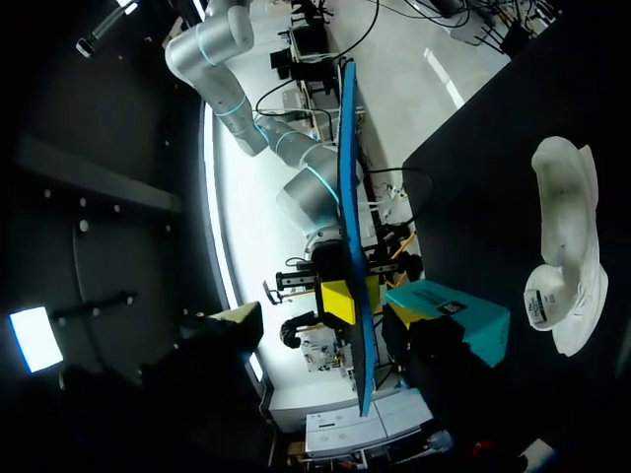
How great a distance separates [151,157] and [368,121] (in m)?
3.405

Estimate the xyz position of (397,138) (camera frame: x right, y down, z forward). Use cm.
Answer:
(83.9, -101.1, 197.4)

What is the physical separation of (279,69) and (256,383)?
4798 millimetres

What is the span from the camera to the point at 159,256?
2265 mm

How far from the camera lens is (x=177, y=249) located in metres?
2.632

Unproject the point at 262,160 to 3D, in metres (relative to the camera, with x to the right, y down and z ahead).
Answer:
(-0.915, -1.150, 3.100)

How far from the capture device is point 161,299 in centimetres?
208.5

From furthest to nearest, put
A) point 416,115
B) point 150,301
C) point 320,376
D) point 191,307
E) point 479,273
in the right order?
point 320,376
point 191,307
point 150,301
point 416,115
point 479,273

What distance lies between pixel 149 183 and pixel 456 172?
11.703 ft

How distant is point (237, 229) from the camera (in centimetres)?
306.0

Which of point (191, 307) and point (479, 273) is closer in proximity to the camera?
point (479, 273)

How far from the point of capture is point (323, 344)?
9.951 ft

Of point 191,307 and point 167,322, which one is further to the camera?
point 191,307

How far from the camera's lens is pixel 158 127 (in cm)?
245.8

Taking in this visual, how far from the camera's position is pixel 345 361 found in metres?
3.033

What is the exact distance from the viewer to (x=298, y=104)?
3.120 meters

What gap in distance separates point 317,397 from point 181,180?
4.107 m

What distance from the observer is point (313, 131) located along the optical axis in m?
2.866

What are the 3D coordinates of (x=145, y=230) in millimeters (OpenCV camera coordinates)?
(-2340, -26, 2055)

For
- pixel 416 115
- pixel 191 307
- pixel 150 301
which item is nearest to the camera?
pixel 416 115

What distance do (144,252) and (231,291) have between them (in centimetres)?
141.0

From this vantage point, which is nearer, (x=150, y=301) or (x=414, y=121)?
(x=414, y=121)

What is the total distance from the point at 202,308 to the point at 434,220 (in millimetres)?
3196
